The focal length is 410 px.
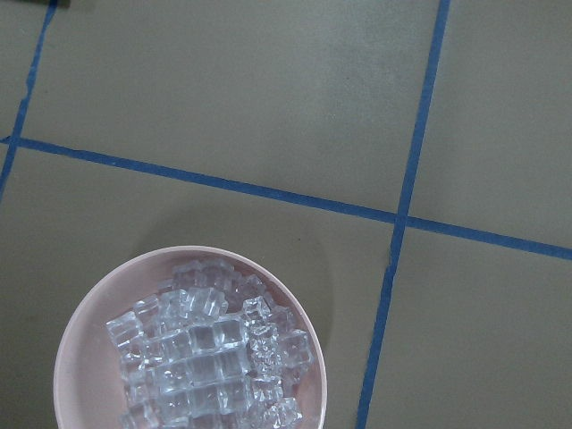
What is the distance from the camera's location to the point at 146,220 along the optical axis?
411 millimetres

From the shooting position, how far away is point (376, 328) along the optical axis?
382 millimetres

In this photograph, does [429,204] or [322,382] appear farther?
[429,204]

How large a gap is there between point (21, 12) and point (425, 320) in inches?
20.74

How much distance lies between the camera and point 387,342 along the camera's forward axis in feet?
1.248

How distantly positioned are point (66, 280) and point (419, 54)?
1.358 ft

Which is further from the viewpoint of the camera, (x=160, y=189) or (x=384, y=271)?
(x=160, y=189)

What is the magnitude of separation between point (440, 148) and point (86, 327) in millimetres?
346

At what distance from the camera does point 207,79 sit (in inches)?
16.52

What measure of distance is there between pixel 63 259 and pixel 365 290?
30.0cm

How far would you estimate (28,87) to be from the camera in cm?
43.7

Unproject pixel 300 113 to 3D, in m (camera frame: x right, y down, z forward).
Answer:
(0.013, -0.099, 0.408)

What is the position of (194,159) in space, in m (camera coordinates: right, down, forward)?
(-0.093, -0.054, 0.413)

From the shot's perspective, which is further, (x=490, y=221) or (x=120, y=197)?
(x=120, y=197)

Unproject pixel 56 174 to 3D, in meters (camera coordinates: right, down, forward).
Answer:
(-0.237, -0.040, 0.424)

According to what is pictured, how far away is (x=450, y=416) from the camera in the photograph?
370mm

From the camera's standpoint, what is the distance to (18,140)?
43.2 centimetres

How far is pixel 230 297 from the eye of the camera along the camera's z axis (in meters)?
0.342

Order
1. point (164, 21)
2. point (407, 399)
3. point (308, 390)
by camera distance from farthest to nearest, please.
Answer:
1. point (164, 21)
2. point (407, 399)
3. point (308, 390)

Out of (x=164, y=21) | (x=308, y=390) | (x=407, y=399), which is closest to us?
(x=308, y=390)

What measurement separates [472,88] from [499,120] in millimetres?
39

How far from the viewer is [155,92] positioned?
42.3 centimetres

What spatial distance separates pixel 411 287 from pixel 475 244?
0.071m
